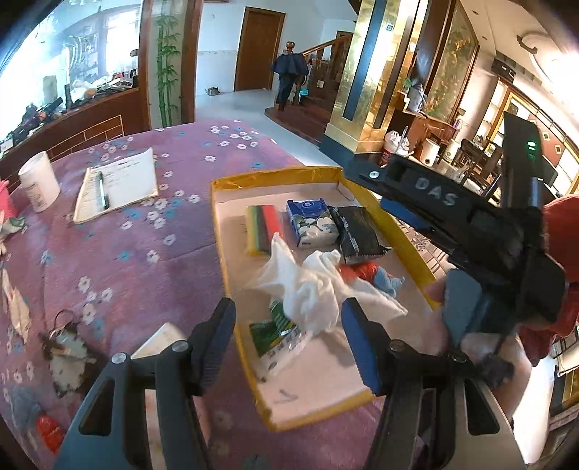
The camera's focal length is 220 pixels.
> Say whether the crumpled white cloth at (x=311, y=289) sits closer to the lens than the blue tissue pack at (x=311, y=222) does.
Yes.
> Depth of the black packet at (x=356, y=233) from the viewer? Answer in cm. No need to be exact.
27 cm.
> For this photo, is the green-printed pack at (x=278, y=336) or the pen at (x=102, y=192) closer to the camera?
The green-printed pack.
